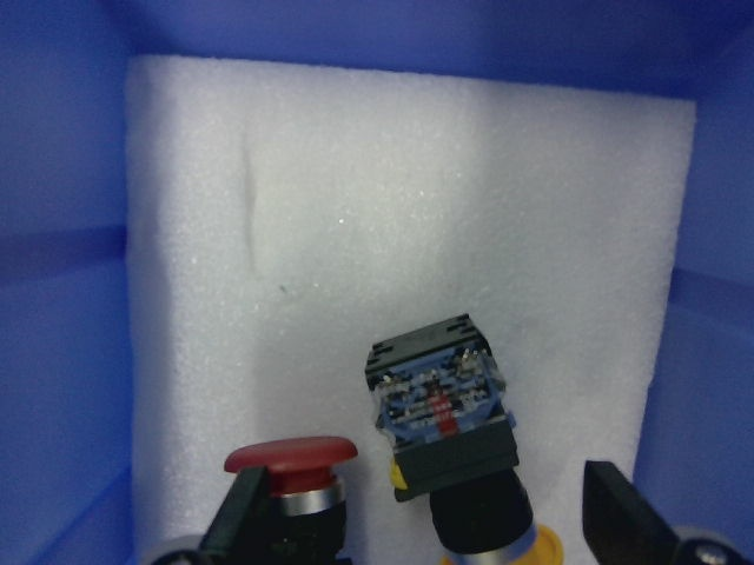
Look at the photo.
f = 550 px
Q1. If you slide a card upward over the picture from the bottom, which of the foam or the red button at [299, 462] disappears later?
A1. the foam

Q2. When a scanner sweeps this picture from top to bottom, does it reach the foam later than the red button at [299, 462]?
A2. no

